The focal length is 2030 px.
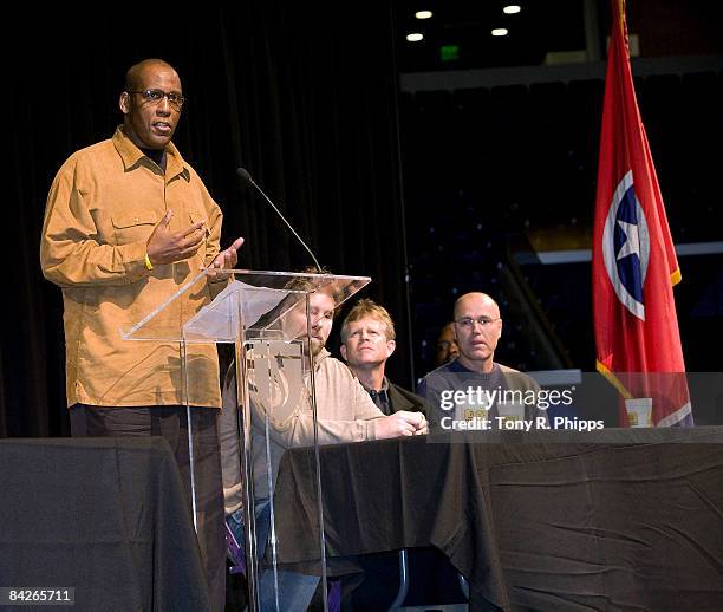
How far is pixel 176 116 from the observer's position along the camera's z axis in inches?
206

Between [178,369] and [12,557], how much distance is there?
1533mm

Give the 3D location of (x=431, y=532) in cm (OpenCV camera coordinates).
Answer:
(15, 49, 436)

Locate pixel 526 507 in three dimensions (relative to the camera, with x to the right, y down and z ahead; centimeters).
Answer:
(36, 44, 448)

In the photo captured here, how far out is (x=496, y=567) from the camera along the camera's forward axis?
4312 millimetres

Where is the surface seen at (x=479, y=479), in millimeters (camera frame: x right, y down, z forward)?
(255, 375, 4398)

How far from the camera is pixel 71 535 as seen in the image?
318 cm

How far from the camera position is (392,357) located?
28.7ft

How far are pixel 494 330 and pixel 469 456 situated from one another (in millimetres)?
2358

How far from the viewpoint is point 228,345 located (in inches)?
160

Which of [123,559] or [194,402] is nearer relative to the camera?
[123,559]

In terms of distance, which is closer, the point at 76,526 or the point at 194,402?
the point at 76,526

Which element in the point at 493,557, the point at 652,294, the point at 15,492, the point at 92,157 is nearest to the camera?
the point at 15,492

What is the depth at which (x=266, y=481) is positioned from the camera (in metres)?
3.79

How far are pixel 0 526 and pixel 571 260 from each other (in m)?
12.1

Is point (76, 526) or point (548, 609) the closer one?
point (76, 526)

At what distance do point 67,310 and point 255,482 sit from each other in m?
1.50

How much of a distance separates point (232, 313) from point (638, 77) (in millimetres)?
10728

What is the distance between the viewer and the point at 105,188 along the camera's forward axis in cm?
505

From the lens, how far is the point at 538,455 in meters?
4.51

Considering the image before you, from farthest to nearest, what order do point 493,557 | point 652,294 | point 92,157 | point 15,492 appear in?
point 652,294, point 92,157, point 493,557, point 15,492

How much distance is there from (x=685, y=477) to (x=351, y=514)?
75 cm

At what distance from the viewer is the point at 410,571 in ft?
16.6
